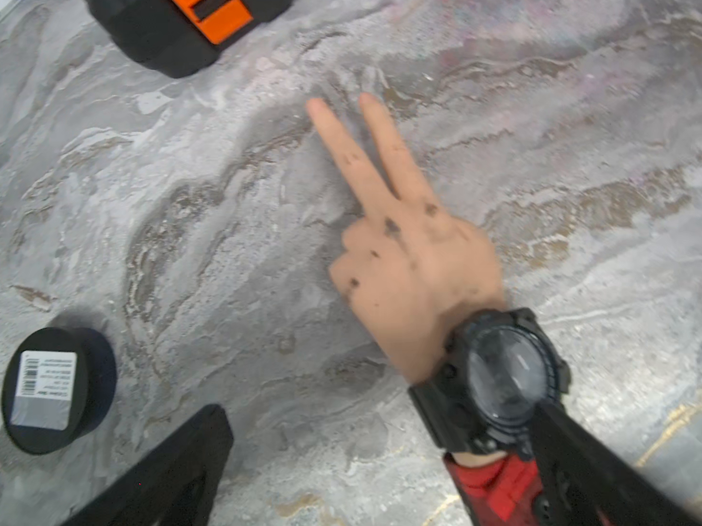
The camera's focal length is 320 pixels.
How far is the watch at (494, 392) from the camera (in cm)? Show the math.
Real size ≈ 6.4 cm
Edge pixels: (447, 452), (543, 332)
Apparent size = √((543 − 447)² + (452 − 332)²) = 154 px
Distance from the camera = focal length × real size ÷ apparent size = 320 × 6.4 ÷ 154 = 13.3 cm
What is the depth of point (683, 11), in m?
0.196
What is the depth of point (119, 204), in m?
0.269
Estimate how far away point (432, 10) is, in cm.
23.3
